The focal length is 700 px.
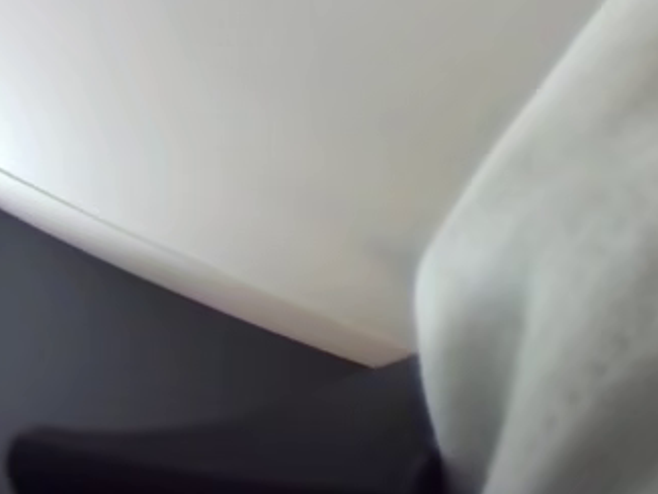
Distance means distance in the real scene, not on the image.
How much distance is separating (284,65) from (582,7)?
24.8cm

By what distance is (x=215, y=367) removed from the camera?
1.92 m

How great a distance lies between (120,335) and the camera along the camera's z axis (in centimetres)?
190.6

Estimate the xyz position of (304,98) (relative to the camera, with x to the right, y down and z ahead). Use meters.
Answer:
(-0.022, -0.118, 0.556)

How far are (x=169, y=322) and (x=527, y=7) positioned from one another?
5.613 feet

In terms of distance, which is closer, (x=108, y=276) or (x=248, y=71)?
(x=248, y=71)

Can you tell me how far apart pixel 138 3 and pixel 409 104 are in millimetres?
228

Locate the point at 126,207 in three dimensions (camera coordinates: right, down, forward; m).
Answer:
(-0.354, -0.059, 1.170)

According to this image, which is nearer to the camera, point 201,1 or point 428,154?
point 201,1

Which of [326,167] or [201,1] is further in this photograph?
[326,167]

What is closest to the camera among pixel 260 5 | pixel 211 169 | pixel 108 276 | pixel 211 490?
pixel 211 490

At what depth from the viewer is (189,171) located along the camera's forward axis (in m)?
0.85

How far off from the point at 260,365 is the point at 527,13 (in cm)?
167.5

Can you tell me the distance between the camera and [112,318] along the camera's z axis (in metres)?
1.91

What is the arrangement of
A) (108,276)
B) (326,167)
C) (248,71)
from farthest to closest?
(108,276)
(326,167)
(248,71)

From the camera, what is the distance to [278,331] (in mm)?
1932

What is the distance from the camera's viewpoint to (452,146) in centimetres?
54.6

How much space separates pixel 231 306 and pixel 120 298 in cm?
36.0

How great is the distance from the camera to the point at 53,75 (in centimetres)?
73.0

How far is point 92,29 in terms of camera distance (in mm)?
583

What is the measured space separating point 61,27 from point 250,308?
116.7 centimetres

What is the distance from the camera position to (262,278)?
1307 millimetres

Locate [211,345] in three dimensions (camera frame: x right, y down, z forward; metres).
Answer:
(-0.338, 0.275, 1.934)
